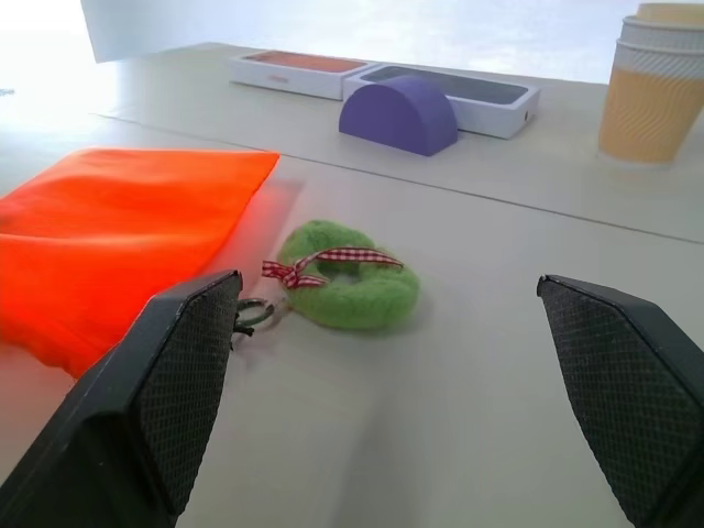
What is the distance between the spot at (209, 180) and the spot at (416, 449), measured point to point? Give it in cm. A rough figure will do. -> 19 centimeters
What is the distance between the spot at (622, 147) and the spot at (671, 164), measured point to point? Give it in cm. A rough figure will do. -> 4 centimeters
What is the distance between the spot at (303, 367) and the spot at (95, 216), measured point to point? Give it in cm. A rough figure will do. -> 15 centimeters
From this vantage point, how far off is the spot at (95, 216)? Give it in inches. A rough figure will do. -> 9 inches
